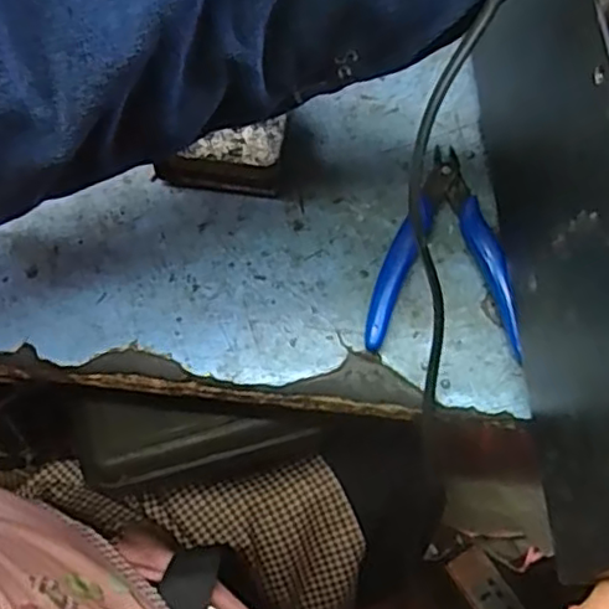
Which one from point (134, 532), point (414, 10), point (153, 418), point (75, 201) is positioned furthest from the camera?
point (134, 532)

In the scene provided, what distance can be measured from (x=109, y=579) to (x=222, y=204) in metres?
0.209

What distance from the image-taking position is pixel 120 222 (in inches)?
15.43

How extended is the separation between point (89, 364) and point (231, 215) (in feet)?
0.358

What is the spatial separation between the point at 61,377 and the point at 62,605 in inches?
4.16

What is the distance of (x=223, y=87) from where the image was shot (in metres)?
0.262

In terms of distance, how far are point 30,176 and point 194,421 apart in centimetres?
23.4

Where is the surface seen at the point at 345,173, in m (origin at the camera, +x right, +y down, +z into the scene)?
(0.023, -0.074, 0.411)

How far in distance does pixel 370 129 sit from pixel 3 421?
34.97 inches

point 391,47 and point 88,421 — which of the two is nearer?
point 391,47

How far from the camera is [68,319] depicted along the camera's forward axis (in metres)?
0.365

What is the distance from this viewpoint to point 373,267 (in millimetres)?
386

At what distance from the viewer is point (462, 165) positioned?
41.7cm

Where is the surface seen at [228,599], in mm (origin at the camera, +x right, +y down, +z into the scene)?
(-48, 187, 471)

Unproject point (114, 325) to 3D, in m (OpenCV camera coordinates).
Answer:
(-0.094, 0.010, 0.363)

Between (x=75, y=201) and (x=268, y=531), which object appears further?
(x=268, y=531)

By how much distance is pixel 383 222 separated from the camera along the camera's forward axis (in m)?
0.398

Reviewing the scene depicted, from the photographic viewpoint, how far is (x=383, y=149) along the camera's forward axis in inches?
16.44

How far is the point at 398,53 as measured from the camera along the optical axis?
27.1 cm

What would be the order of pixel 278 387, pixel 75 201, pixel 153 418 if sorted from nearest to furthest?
pixel 278 387 < pixel 75 201 < pixel 153 418

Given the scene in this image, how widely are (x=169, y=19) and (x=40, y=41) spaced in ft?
0.144

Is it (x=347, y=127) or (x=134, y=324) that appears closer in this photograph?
(x=134, y=324)

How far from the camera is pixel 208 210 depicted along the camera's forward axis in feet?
1.306
